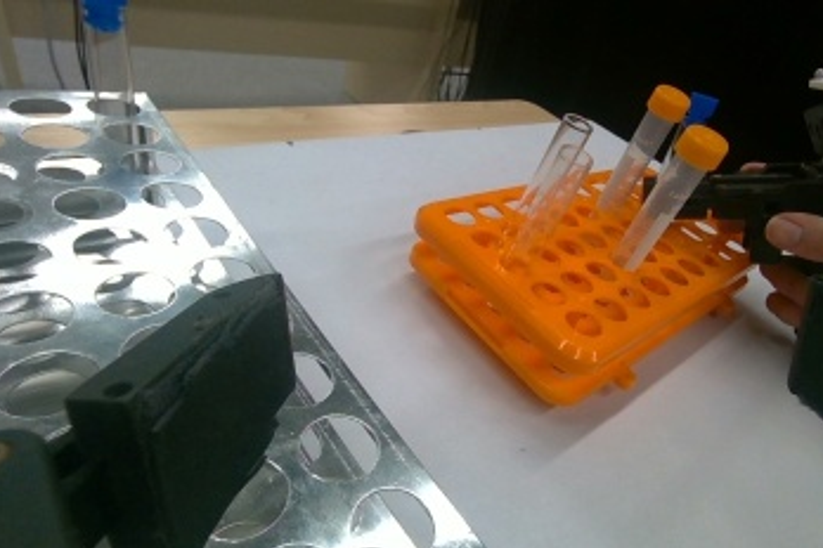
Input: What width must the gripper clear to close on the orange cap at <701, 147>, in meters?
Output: 0.020 meters
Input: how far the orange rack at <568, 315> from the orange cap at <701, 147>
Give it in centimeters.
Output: 9.5 centimeters
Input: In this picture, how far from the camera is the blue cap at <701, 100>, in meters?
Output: 0.298 meters
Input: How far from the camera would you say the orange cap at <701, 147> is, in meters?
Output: 0.227 meters
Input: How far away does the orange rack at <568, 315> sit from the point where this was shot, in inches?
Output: 9.4 inches
